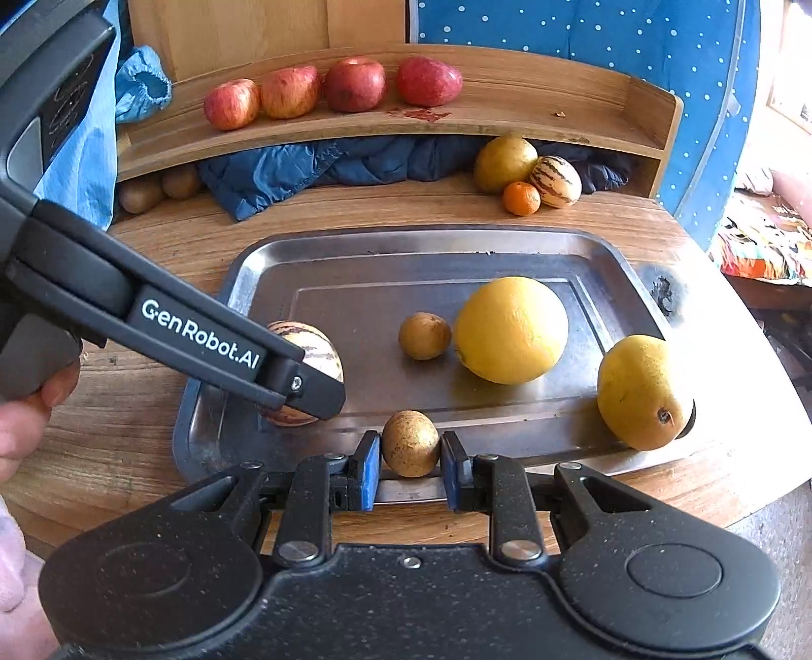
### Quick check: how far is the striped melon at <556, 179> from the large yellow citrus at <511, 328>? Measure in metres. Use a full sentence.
A string stretched from the striped melon at <556, 179> to the large yellow citrus at <511, 328> would measure 0.204 metres.

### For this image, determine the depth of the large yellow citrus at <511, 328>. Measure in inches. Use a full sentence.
Measured from the camera, the large yellow citrus at <511, 328> is 7.0 inches away.

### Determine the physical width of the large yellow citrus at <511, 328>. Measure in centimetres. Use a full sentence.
A grasp on the large yellow citrus at <511, 328> requires a jaw opening of about 5.6 centimetres.

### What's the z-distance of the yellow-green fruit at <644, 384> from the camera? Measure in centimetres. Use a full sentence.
From the viewpoint of this photo, the yellow-green fruit at <644, 384> is 14.6 centimetres away.

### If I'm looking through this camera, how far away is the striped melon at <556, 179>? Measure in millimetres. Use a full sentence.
Looking through the camera, the striped melon at <556, 179> is about 298 millimetres away.

